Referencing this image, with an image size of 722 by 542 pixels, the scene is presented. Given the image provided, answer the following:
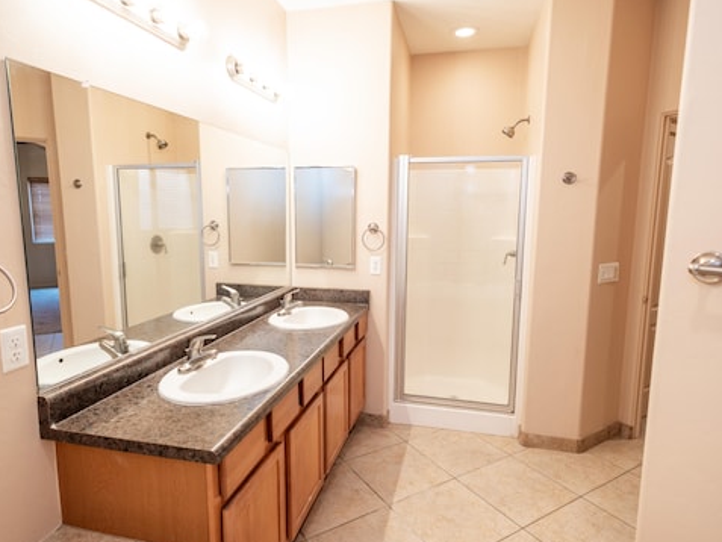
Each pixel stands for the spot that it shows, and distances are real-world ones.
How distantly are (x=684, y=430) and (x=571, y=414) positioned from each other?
155cm

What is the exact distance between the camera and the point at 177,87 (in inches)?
70.4

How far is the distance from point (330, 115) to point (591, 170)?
1647mm

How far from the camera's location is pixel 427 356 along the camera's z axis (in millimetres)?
3239

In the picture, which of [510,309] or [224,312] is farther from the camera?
[510,309]

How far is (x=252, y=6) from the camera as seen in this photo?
233 cm

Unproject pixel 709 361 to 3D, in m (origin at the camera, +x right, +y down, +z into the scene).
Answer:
(0.98, 0.25, 1.17)

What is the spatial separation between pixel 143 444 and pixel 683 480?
1.56 metres

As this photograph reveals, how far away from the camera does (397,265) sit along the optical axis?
292 cm

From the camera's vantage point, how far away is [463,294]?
3.18 m

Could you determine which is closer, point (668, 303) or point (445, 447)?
point (668, 303)

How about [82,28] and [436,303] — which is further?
[436,303]

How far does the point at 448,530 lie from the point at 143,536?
1.40m

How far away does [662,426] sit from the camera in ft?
4.09

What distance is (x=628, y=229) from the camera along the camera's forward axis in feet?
8.66

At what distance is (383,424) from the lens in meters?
2.97

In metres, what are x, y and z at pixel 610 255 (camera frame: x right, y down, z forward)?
(1.56, -0.10, 2.58)

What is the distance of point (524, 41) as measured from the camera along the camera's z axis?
3.15m

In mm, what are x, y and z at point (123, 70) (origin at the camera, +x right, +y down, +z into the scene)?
(-863, -728, 1485)

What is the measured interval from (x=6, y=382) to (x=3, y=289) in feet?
0.81

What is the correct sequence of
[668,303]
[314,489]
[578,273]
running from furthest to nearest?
1. [578,273]
2. [314,489]
3. [668,303]

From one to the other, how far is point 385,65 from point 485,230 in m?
1.33

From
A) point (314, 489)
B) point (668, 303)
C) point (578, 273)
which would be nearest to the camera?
point (668, 303)
